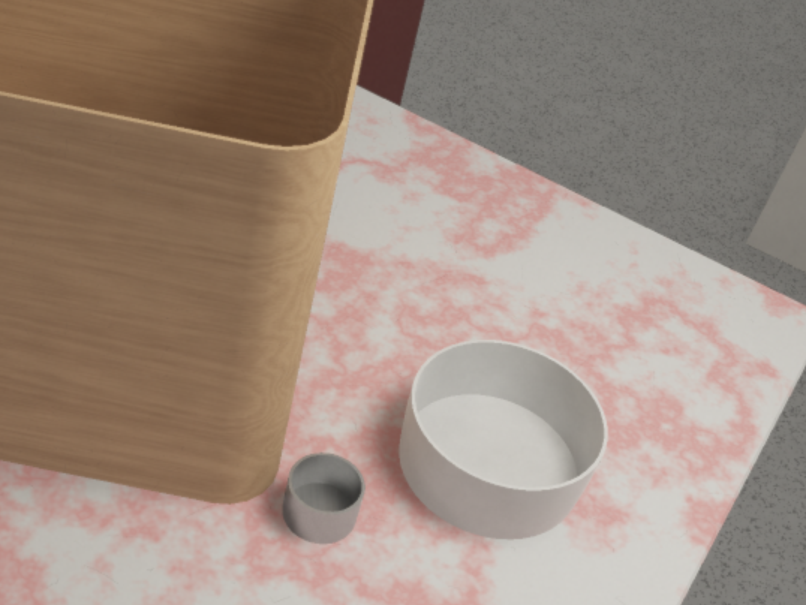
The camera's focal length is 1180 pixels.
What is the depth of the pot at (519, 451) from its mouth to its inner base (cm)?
4.6

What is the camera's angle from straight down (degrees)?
49

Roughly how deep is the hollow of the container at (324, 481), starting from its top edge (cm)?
2.5

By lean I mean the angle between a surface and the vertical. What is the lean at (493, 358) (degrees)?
1

